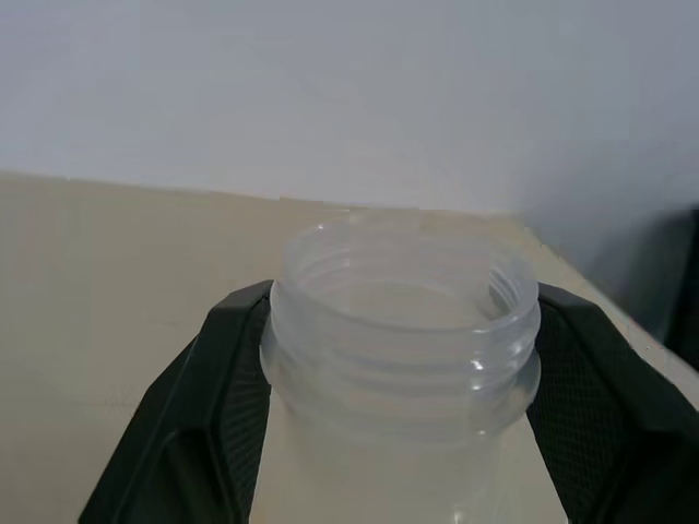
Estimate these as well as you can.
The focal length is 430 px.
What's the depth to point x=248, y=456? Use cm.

7.1 centimeters

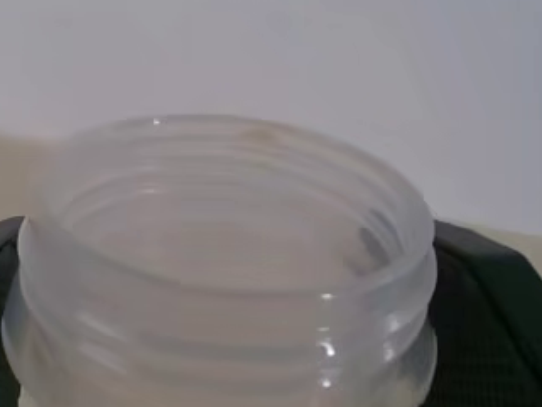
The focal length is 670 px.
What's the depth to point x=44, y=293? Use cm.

7.0 centimeters

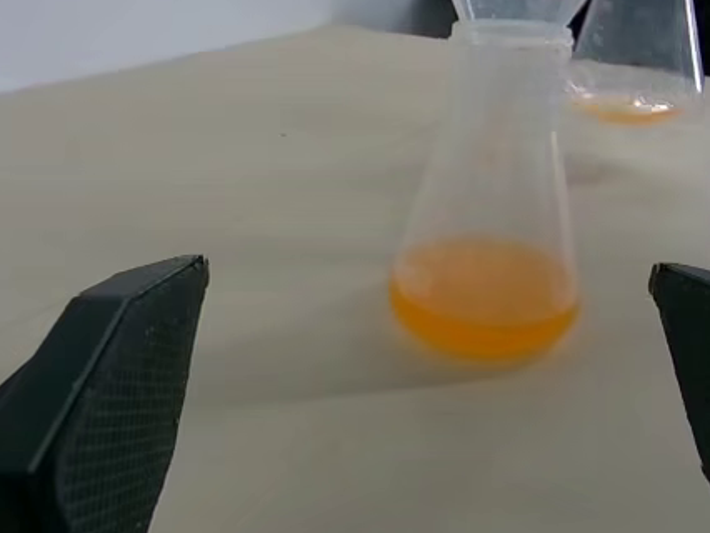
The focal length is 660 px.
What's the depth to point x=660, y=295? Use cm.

10.0 centimeters

